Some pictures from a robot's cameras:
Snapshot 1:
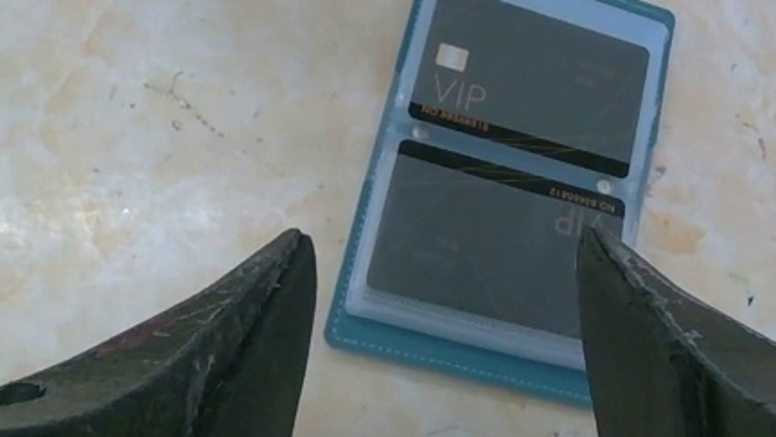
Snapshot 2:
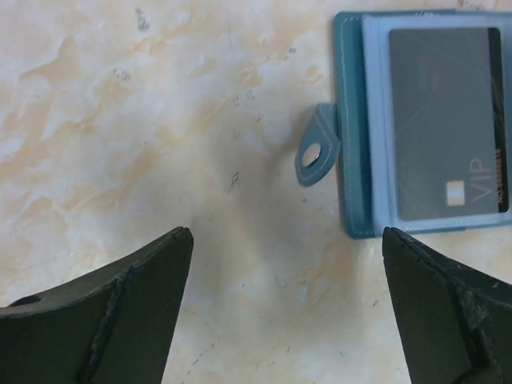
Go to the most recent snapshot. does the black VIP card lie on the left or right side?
right

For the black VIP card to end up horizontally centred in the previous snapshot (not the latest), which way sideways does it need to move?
left

